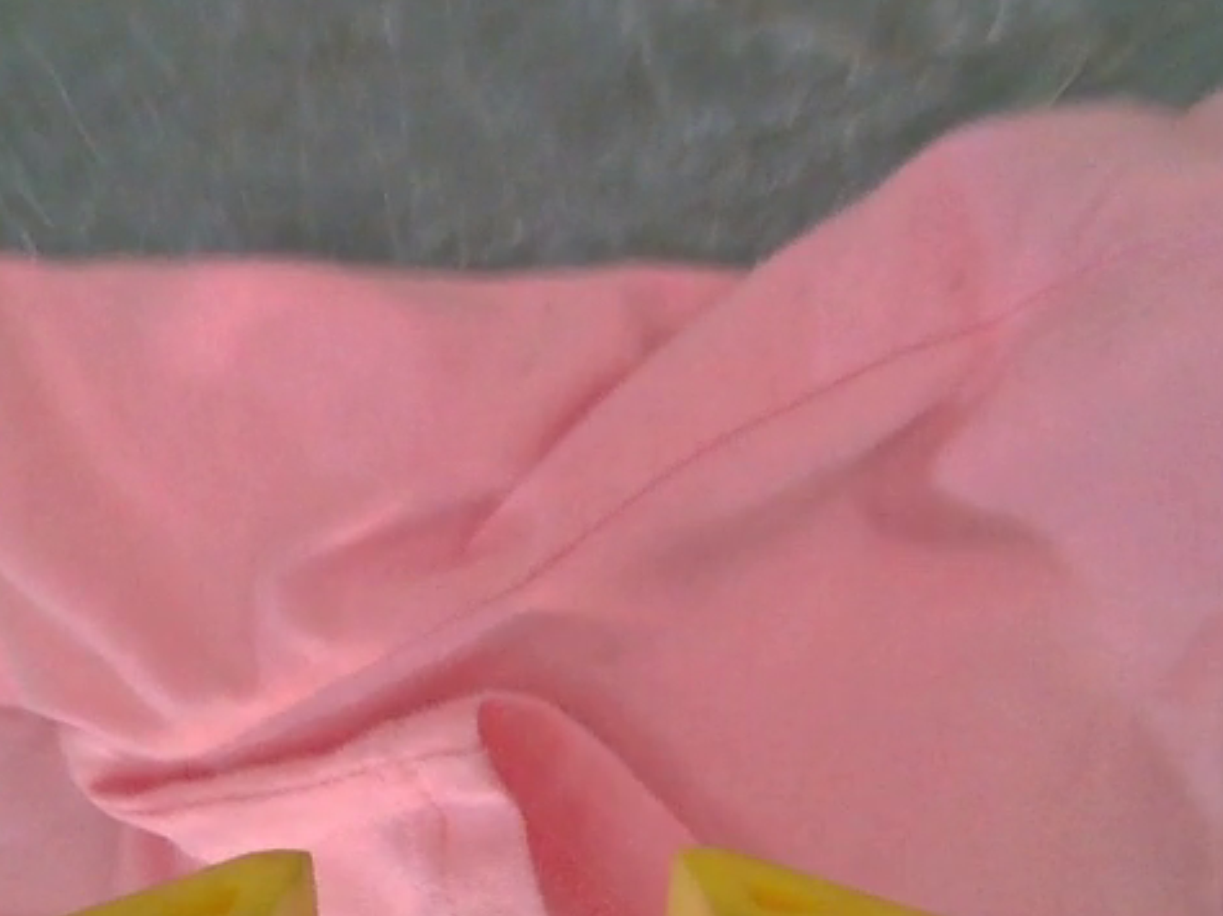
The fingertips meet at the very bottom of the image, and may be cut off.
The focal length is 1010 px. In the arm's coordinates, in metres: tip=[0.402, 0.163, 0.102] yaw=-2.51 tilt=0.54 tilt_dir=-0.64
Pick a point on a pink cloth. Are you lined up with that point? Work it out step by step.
Pink cloth: pixel (870, 561)
Where the gripper would land: (574, 751)
Gap right in the image ~ 0.049 m
Gap up in the image ~ 0.032 m
Image right, in the arm's axes = (cos(yaw), sin(yaw)) = (cos(-2.51), sin(-2.51)) = (-0.807, -0.590)
Image up, in the arm's axes = (-sin(yaw), cos(yaw)) = (0.590, -0.807)
Move = gap right * image right + gap up * image up = 0.049 * (-0.807, -0.590) + 0.032 * (0.590, -0.807) = (-0.021, -0.055) m
New position = tip + move = (0.402, 0.163) + (-0.021, -0.055) = (0.381, 0.108) m
Length of the move = sqrt((-0.021)**2 + (-0.055)**2) = 0.059 m
Lined up (within 0.02 m)? 0.059 >= 0.02, so no
